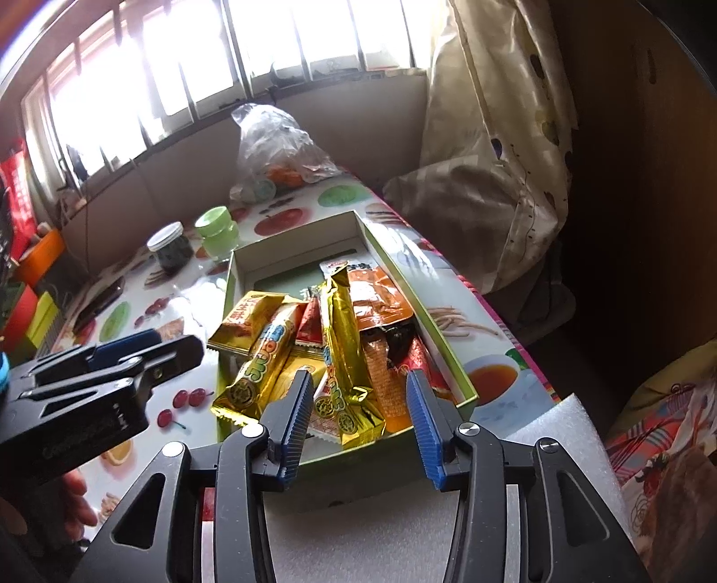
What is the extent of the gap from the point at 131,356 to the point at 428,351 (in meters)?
0.169

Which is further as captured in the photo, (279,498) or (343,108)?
(343,108)

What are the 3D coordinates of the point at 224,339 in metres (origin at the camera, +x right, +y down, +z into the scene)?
(-0.094, 0.024, 0.178)

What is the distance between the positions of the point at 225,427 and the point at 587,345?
89.5 centimetres

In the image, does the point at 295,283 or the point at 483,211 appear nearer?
the point at 295,283

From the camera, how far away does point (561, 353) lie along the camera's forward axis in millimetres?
619

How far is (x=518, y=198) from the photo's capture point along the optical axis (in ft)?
1.525

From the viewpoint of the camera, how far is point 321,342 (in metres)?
0.202

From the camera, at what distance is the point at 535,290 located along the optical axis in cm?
55.2

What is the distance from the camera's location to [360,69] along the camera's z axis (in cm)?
48.9

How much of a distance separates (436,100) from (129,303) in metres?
0.764

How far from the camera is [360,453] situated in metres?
0.125

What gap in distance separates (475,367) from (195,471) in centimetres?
17.1

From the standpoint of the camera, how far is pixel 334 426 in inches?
5.87

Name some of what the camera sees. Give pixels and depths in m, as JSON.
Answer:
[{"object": "shallow green-walled cardboard box", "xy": [448, 350], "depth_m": 0.149}, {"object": "long gold bar", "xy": [347, 341], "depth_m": 0.158}, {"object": "orange packet", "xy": [381, 296], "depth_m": 0.198}]

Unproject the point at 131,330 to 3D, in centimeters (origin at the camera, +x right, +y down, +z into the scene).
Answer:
(-31.4, 3.5, 28.7)

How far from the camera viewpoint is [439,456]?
2.76 inches

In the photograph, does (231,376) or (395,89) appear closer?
(231,376)
